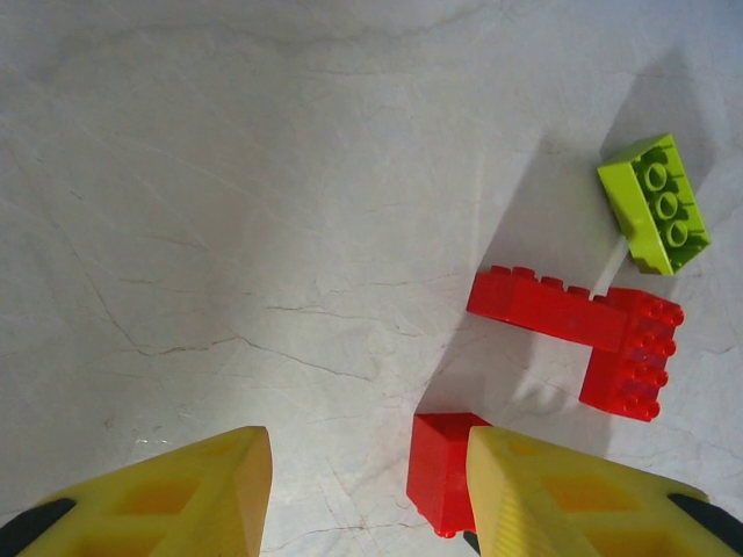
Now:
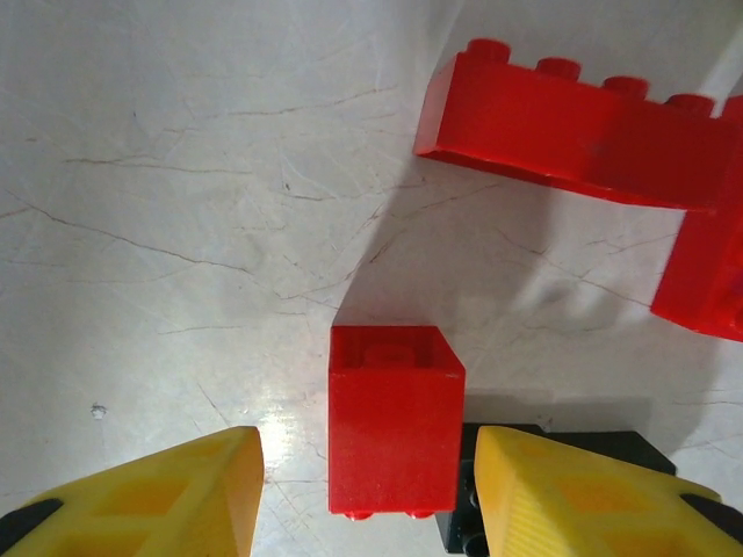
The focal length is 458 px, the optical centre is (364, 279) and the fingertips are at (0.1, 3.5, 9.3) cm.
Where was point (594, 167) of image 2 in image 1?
[563, 329]
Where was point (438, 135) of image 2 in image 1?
[498, 311]
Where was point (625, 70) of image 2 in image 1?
[567, 273]
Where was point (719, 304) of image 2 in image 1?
[616, 397]
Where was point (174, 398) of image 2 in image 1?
[309, 469]
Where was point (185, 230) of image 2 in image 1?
[334, 353]
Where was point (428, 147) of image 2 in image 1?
[485, 313]
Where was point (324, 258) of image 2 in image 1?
[414, 371]
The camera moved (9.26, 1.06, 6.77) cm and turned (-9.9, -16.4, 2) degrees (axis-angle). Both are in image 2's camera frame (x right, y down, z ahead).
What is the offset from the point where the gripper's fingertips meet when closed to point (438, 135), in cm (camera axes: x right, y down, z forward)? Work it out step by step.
Same point in image 1: (498, 311)
Lens distortion: small
With the camera's turn undone = (498, 311) rotated by (9.9, 16.4, -2) degrees = (659, 222)
Shift in x = 659 − 438 = 221 px
Pixels from centre = 659 − 364 = 295 px
Depth = (focal length × move right − pixels from centre × move ahead) ÷ shift = (458 × 9.26 − 295 × 6.77) ÷ 221 = (4241.08 − 1997.15) ÷ 221 = 2243.93 ÷ 221 = 10.2 cm
Right of the camera = (x − centre x) × depth ÷ focal length = (438 − 364) × 10.2 ÷ 458 = 1.6 cm
Down from the camera = (y − centre y) × depth ÷ focal length = (135 − 279) × 10.2 ÷ 458 = -3.2 cm
From the fingertips = (right, down, depth) − fingertips = (1.6, -3.2, 10.2) − (0.1, 3.5, 9.3) = (1.5, -6.7, 0.9) cm
Would closing now pinch that exact spot? no
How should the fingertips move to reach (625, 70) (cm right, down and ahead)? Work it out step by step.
Same point in image 1: (567, 273)
Lens distortion: small
With the camera's turn undone = (567, 273) rotated by (9.9, 16.4, -2) degrees = (758, 171)
Shift in x = 758 − 625 = 133 px
Pixels from centre = 758 − 364 = 394 px
Depth = (focal length × move right − pixels from centre × move ahead) ÷ shift = (458 × 9.26 − 394 × 6.77) ÷ 133 = (4241.08 − 2667.38) ÷ 133 = 1573.7 ÷ 133 = 11.8 cm
Right of the camera = (x − centre x) × depth ÷ focal length = (625 − 364) × 11.8 ÷ 458 = 6.7 cm
Down from the camera = (y − centre y) × depth ÷ focal length = (70 − 279) × 11.8 ÷ 458 = -5.4 cm
From the fingertips = (right, down, depth) − fingertips = (6.7, -5.4, 11.8) − (0.1, 3.5, 9.3) = (6.6, -8.9, 2.5) cm
Would closing now pinch that exact spot? no
